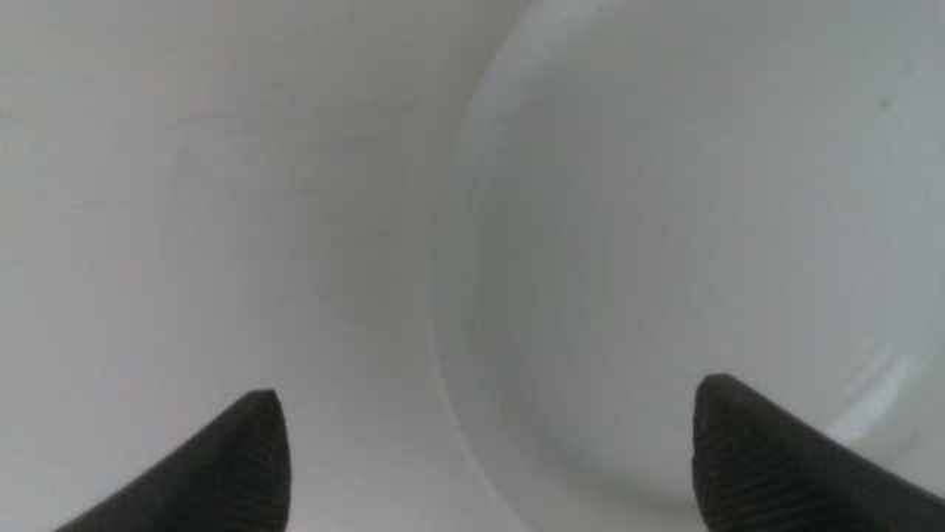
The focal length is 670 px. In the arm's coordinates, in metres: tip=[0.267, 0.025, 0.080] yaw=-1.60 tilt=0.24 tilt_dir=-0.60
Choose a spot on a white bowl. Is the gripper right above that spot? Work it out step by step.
White bowl: at (694, 213)
Going straight down, the gripper lands at: (465, 345)
Gap right in the image ≈ 0.062 m
Gap up in the image ≈ 0.030 m
Image right, in the arm's axes = (cos(yaw), sin(yaw)) = (cos(-1.60), sin(-1.60)) = (-0.029, -1.000)
Image up, in the arm's axes = (-sin(yaw), cos(yaw)) = (1.000, -0.029)
Move = gap right · image right + gap up · image up = 0.062 · (-0.029, -1.000) + 0.030 · (1.000, -0.029) = (0.028, -0.063) m
Target = tip + move = (0.267, 0.025) + (0.028, -0.063) = (0.295, -0.038) m
Length of the move = √(0.028² + (-0.063)²) = 0.069 m
Lined up (within 0.02 m)? 0.069 ≥ 0.02, so no
